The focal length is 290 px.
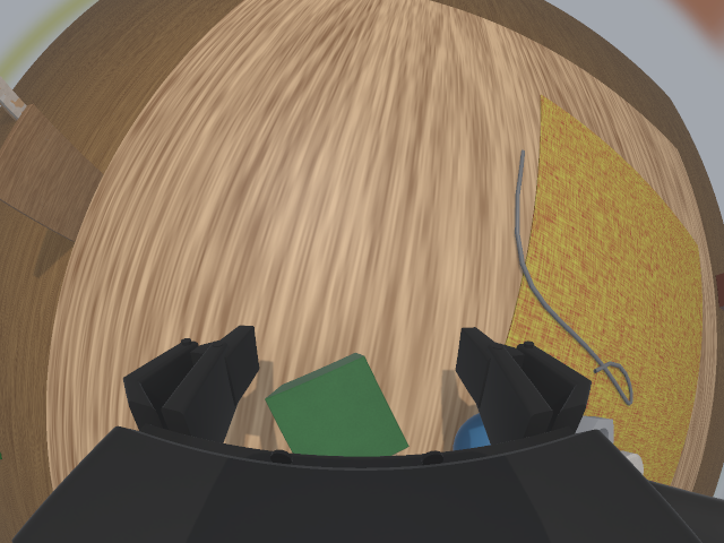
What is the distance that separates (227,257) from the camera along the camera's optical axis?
0.550 ft

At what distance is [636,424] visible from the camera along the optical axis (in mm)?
164

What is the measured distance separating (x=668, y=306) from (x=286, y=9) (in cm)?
59.0

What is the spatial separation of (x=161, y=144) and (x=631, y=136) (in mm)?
607

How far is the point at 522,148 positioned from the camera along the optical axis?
0.720 feet

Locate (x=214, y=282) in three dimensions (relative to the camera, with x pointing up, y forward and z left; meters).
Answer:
(-0.007, 0.163, 0.091)

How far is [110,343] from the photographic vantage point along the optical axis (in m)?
0.143

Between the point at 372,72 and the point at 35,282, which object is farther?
the point at 35,282

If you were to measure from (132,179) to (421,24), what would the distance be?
0.358m

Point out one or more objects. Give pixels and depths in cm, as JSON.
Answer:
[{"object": "block", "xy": [337, 412], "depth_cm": 11.0}]

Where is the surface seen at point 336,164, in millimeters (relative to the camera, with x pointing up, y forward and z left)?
(75, 192, 18)

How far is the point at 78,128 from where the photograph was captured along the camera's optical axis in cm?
89.2

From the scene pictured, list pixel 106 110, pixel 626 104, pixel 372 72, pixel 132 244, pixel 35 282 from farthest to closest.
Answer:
1. pixel 106 110
2. pixel 35 282
3. pixel 626 104
4. pixel 372 72
5. pixel 132 244

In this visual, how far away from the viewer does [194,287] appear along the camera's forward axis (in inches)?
6.31

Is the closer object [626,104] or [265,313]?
[265,313]

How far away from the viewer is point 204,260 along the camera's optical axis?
16.5cm

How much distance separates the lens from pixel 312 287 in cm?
16.9

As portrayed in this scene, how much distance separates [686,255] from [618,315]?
0.262 meters
